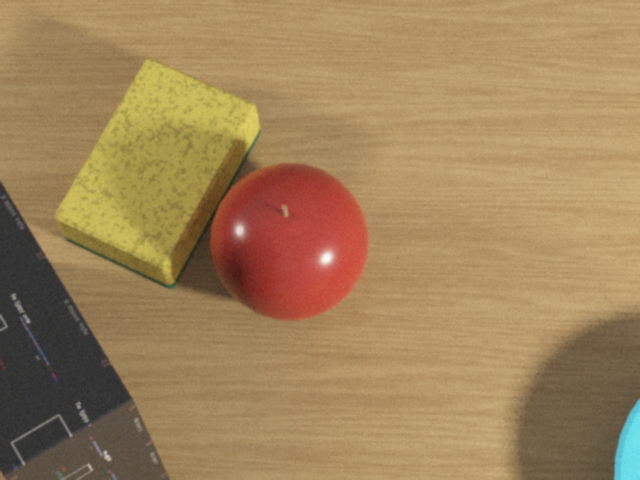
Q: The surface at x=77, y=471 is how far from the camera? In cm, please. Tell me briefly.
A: 76.9 cm.
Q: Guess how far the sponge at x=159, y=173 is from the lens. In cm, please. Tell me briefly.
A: Close to 104.9 cm.
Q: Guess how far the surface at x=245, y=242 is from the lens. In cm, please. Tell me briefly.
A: Maybe 99.5 cm.
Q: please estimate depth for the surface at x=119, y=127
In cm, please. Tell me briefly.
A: Its depth is about 106.0 cm.
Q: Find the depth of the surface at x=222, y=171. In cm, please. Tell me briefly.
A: Looks like 105.1 cm.
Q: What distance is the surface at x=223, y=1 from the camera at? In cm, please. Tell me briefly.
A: Close to 112.4 cm.
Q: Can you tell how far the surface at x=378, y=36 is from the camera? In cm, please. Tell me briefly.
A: The depth is 111.1 cm.
